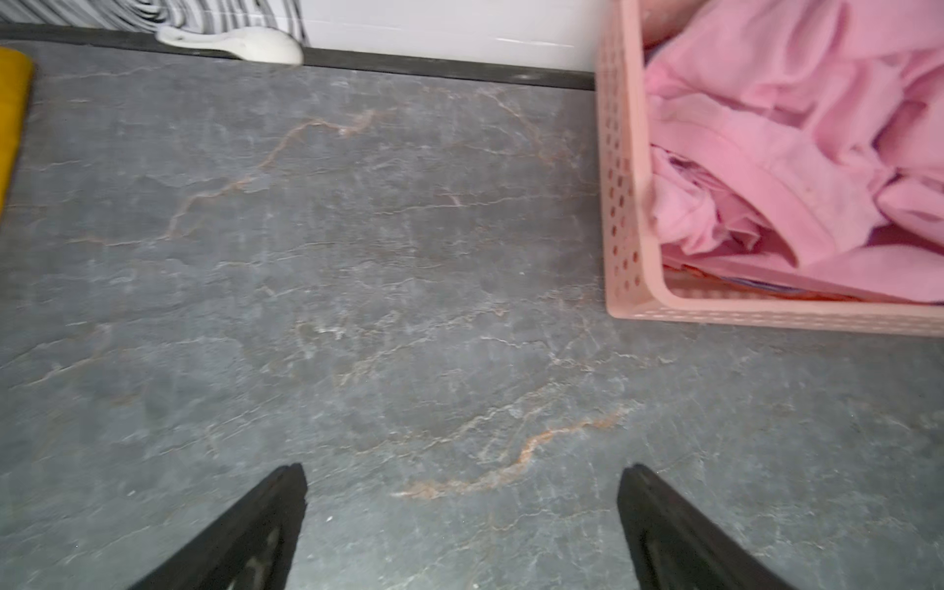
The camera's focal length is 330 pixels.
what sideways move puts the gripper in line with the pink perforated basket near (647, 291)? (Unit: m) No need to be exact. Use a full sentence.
The left-right offset of the pink perforated basket near (647, 291) with respect to the end effector is 0.11 m right.
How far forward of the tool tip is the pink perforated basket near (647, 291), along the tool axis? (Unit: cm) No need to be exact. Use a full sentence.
Ignoring sideways offset, the pink perforated basket near (647, 291) is ahead of the fingertips along the gripper's pointing direction by 11 cm.
